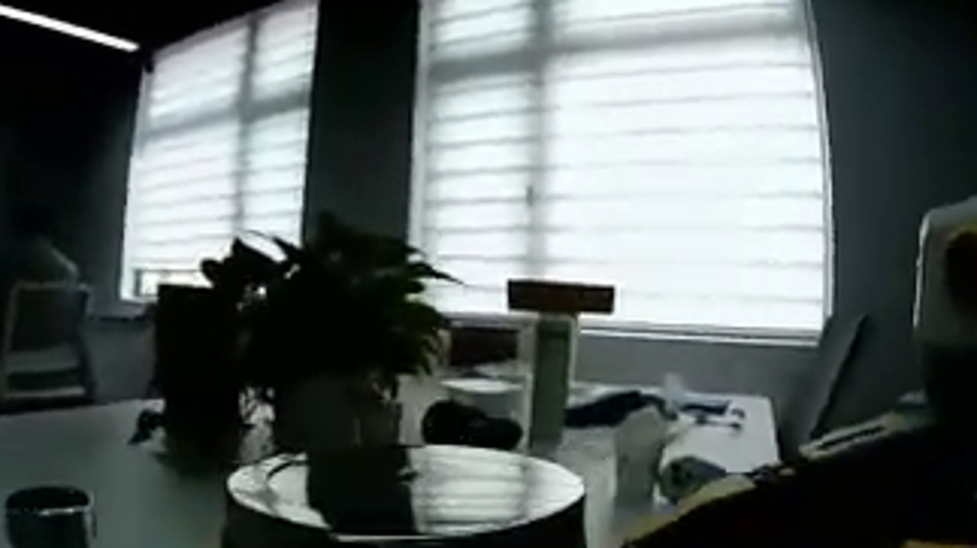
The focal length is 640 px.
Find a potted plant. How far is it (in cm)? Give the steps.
Pixel: (337, 319)
Opposite edges: (240, 368), (425, 302)
Size in the image = sqrt((425 - 240)^2 + (368 - 302)^2) = 196 px
True size: about 29.4 cm
Depth = focal length * true size / size in the image = 640 * 29.4 / 196 = 96.0 cm
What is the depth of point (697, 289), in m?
2.156
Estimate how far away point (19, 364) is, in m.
2.268
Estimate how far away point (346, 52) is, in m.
3.018
